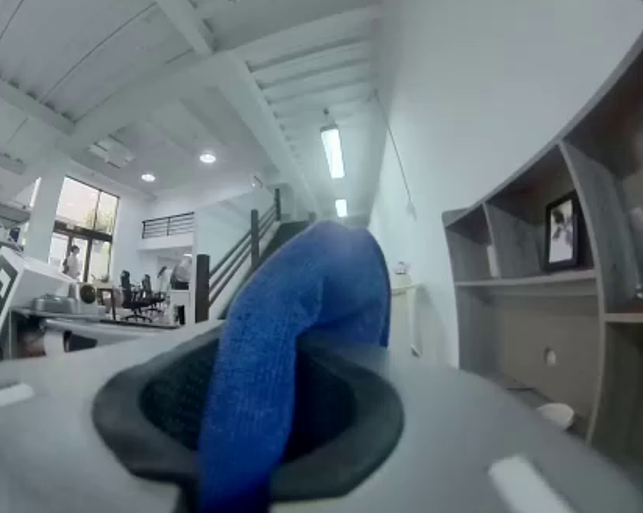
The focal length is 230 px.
[INFO] the surface at (198, 250) z distance from camera (m): 3.18
[INFO] the surface at (97, 42) z distance from camera (m): 0.79
[INFO] camera-to-surface at (284, 348) distance (m): 0.08
[INFO] more distant of the surface at (301, 122) / the surface at (275, 279): surface at (301, 122)
[INFO] the surface at (358, 172) vs the surface at (38, 175) closest: surface at (38, 175)
[INFO] 3D dist the surface at (97, 42) to the surface at (275, 279) (m): 2.42
